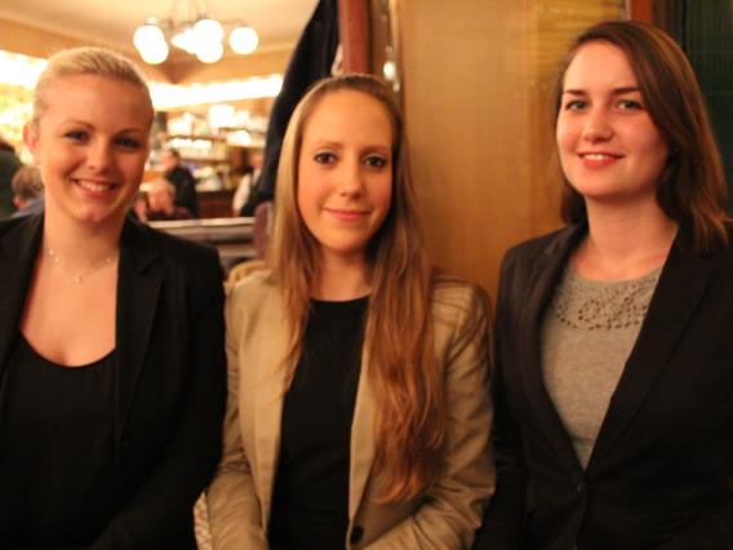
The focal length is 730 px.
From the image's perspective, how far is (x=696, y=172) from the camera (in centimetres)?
145

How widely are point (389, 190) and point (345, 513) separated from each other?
706mm

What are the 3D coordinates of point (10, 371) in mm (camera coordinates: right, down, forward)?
(-724, 196, 1471)

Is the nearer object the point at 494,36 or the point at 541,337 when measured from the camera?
the point at 541,337

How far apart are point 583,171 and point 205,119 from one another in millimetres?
9318

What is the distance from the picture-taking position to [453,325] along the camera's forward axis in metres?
1.61

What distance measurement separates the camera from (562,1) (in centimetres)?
224

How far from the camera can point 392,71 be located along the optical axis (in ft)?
7.53

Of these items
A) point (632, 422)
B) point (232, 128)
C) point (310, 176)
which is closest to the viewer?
point (632, 422)

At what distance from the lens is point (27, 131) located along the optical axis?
158 centimetres

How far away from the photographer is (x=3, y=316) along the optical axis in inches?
58.6

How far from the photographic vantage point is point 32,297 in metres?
1.57

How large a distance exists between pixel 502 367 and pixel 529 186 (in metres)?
0.84

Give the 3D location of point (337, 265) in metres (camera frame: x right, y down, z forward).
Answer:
(-0.07, -0.02, 1.70)

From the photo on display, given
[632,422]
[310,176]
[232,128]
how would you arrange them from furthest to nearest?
1. [232,128]
2. [310,176]
3. [632,422]

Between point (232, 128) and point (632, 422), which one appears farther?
point (232, 128)

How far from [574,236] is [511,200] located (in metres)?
0.69

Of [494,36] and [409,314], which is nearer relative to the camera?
[409,314]

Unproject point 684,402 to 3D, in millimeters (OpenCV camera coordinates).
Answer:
(577, 231, 1336)

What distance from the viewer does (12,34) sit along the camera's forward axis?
8081 mm

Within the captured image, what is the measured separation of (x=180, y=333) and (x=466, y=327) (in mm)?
627

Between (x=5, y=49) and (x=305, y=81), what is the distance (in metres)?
6.79

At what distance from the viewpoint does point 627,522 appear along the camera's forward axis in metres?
1.39
